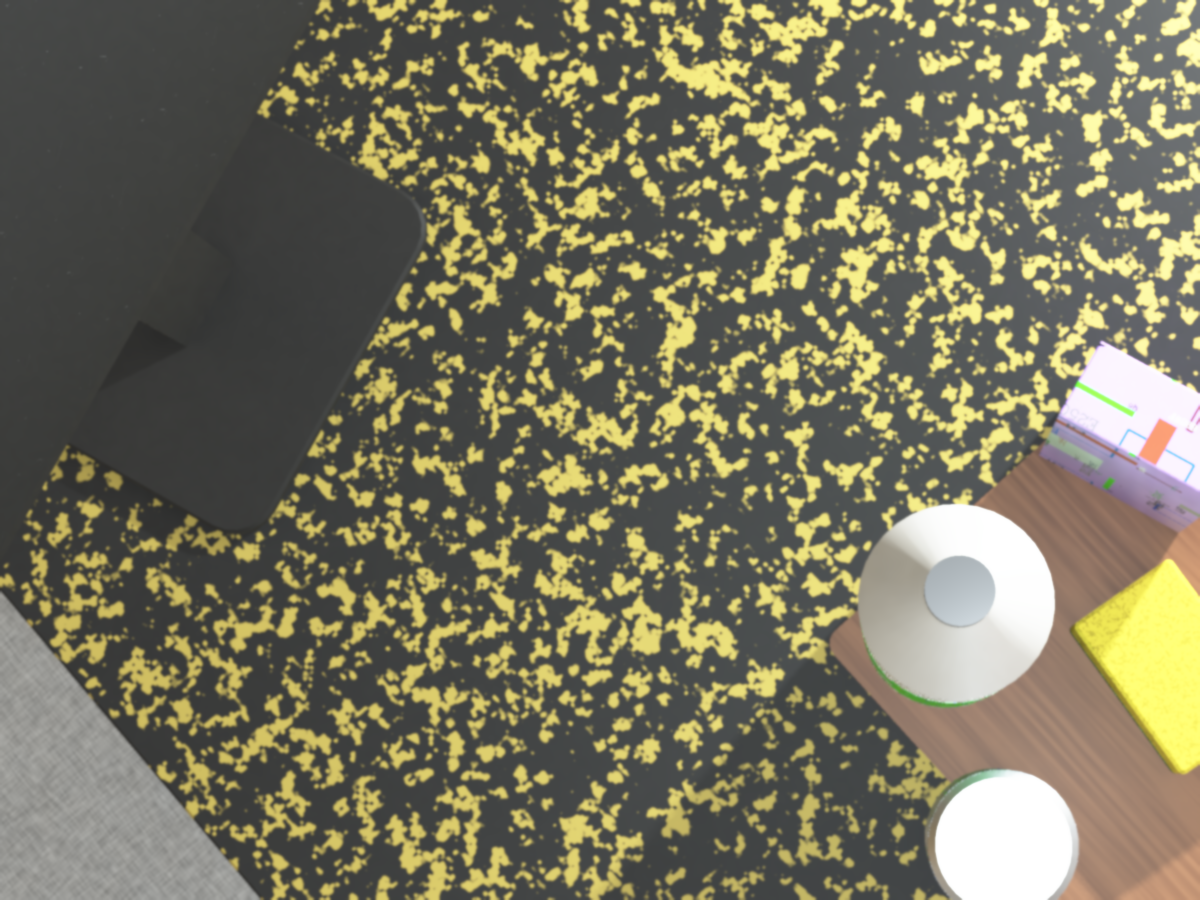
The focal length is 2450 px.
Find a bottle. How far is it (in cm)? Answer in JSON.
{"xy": [954, 605], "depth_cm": 103.1}
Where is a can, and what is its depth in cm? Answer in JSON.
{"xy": [1001, 838], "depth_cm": 121.4}
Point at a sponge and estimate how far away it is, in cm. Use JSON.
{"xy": [1152, 660], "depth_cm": 128.4}
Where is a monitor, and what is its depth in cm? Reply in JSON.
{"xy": [126, 251], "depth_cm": 121.9}
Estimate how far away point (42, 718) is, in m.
2.23
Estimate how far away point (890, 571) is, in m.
1.09
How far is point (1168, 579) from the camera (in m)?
1.29
